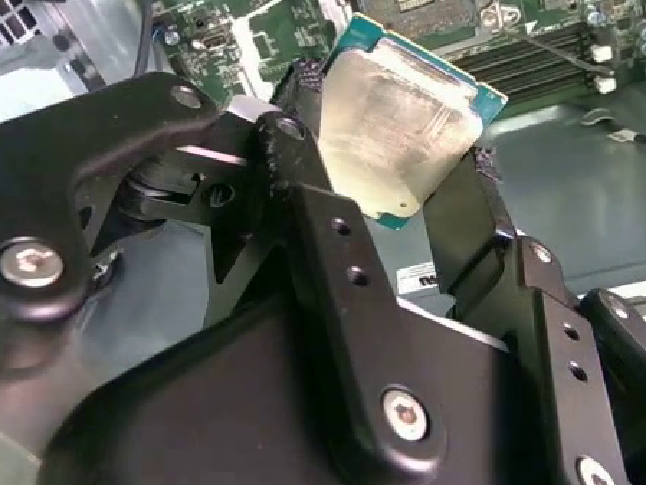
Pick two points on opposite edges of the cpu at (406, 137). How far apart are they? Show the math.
True size ≈ 4.1 cm
Endpoints: (321, 89), (454, 165)
Size in pixels = √((454 − 321)² + (165 − 89)²) = 153 px
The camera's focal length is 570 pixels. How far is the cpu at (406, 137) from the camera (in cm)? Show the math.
Depth = focal length × true size ÷ size in pixels = 570 × 4.1 ÷ 153 = 15.3 cm
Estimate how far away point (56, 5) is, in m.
0.322
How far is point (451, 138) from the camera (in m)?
0.146
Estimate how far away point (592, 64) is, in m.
0.311
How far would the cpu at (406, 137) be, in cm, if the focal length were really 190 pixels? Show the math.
Depth = focal length × true size ÷ size in pixels = 190 × 4.1 ÷ 153 = 5.1 cm
